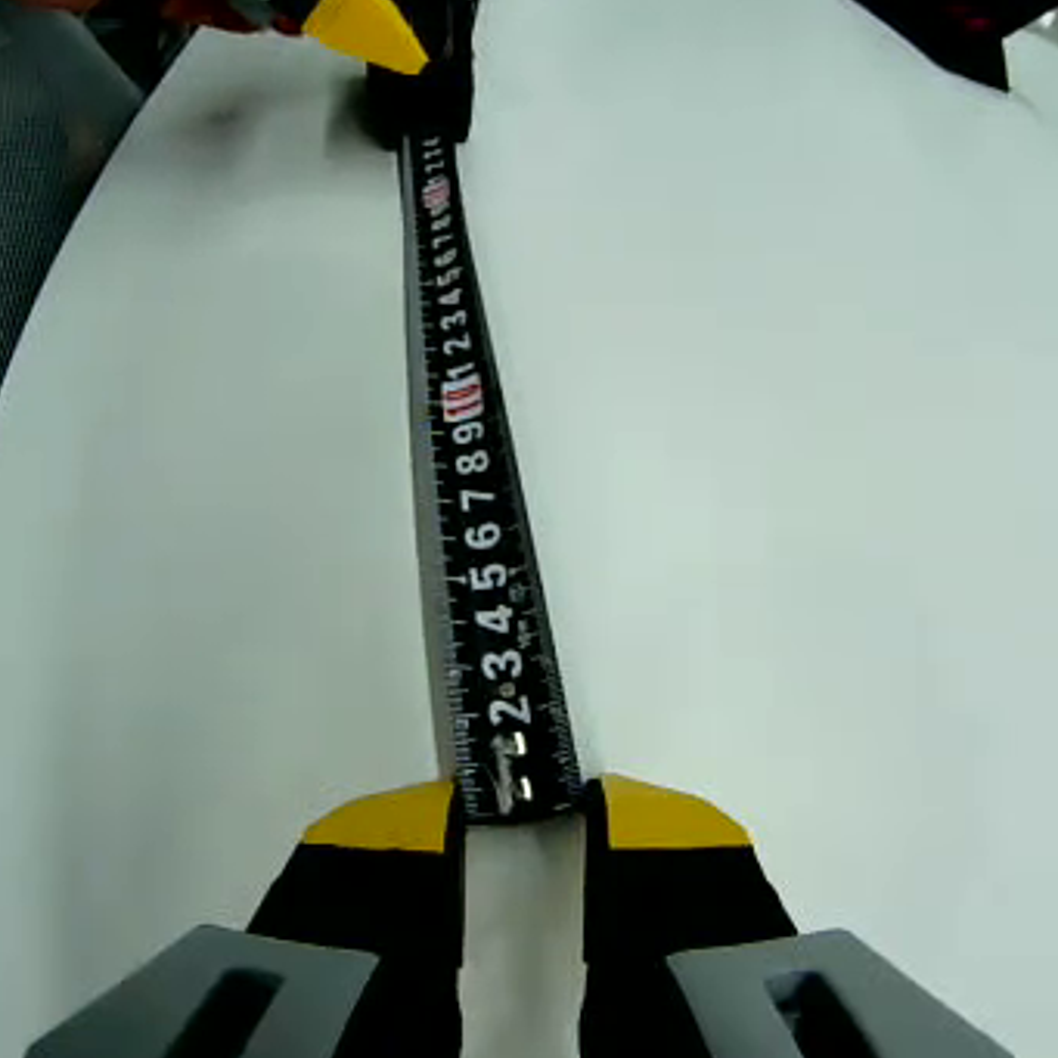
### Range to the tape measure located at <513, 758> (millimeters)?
113 millimeters

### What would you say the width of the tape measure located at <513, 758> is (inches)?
1.0 inches

